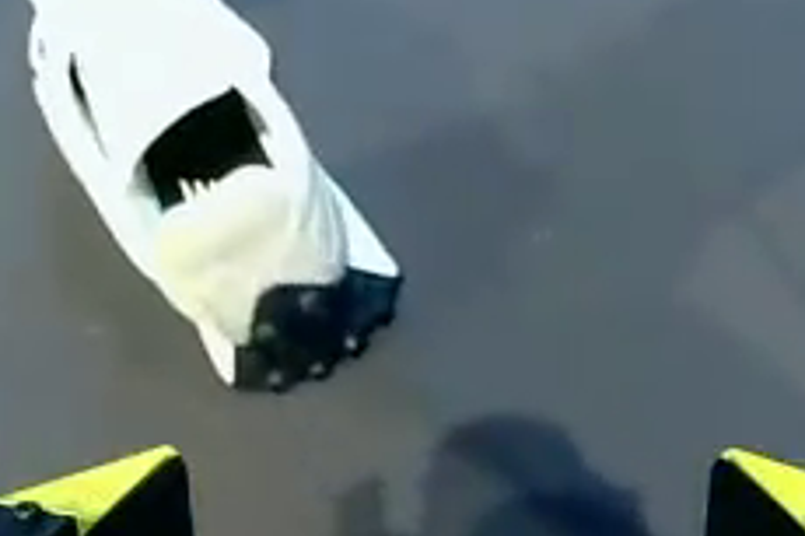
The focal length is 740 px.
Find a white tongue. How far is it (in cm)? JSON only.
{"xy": [246, 232], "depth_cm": 23.7}
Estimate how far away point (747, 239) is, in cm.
33.1
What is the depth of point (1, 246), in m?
0.365
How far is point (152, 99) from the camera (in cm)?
28.1
